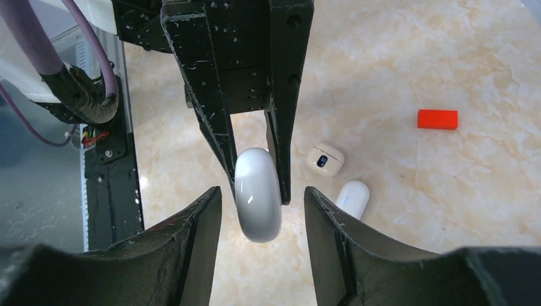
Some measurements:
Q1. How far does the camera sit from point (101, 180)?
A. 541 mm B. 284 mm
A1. A. 541 mm

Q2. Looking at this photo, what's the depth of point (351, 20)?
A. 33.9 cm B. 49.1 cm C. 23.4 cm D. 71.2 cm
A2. B. 49.1 cm

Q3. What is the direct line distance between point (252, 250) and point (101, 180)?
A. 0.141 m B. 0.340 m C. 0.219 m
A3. B. 0.340 m

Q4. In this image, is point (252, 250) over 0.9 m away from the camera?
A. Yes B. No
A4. B. No

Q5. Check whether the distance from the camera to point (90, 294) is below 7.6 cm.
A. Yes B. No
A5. A. Yes

